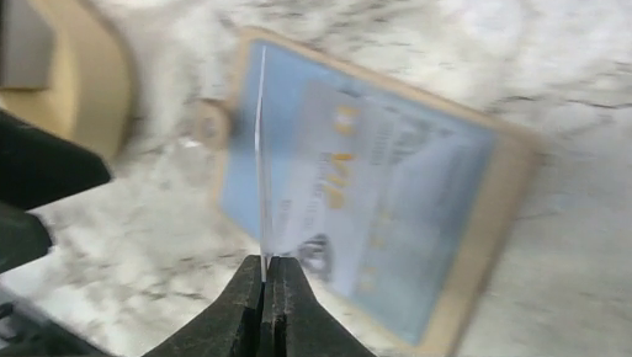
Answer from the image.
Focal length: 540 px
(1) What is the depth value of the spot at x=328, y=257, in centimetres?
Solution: About 25.6 centimetres
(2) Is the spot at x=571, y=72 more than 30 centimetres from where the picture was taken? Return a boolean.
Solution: False
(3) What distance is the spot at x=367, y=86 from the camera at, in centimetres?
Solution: About 23.1 centimetres
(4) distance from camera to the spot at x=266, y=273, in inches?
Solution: About 5.0 inches
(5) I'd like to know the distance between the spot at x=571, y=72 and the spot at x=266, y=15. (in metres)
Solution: About 0.146 metres
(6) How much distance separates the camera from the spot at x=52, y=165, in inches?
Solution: About 8.6 inches
